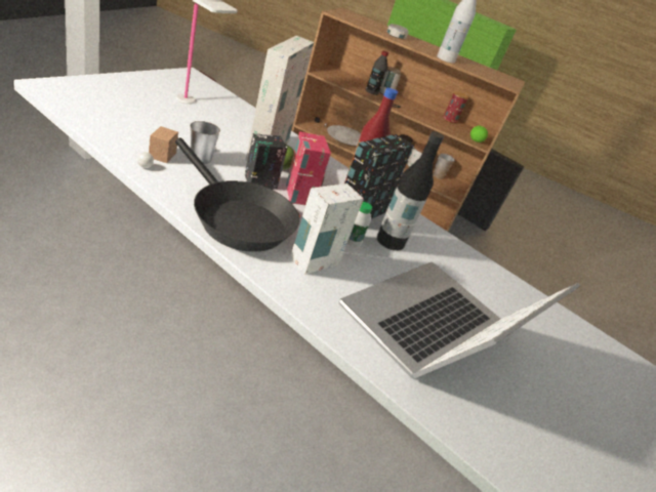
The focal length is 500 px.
Q: how far the bottle at pixel (409, 198) from the cup at pixel (204, 141)
Use centimetres. Tell me briefly.
A: That's roughly 53.6 centimeters.
Q: Please tell me the depth of the bottle at pixel (409, 198) as seen from the camera. Use centimetres. Tell me briefly.
A: About 115.2 centimeters.
Q: Compute the depth of the box at pixel (325, 227) in camera coordinates. Use centimetres. Tell me briefly.
A: Looks like 100.7 centimeters.
Q: As seen in the photo, which lies farther from the camera: the spot at pixel (263, 162) or the spot at pixel (245, 133)? Tell me briefly.
A: The spot at pixel (245, 133), by depth.
Q: Could you estimate how far the spot at pixel (113, 335) is from the camera? Use centimetres. Tell me briefly.
A: The camera is 176.0 centimeters from the spot at pixel (113, 335).
Q: What's the depth to the cup at pixel (204, 141)? Use centimetres. Tell me briefly.
A: About 126.5 centimeters.
Q: Please tell me the depth of the spot at pixel (428, 180) as seen from the camera. Use centimetres. Tell me briefly.
A: About 113.5 centimeters.
Q: Determine the distance from the spot at pixel (331, 166) to the box at pixel (325, 227). Use centimetres. Tell me briefly.
A: About 53.9 centimeters, straight-line.
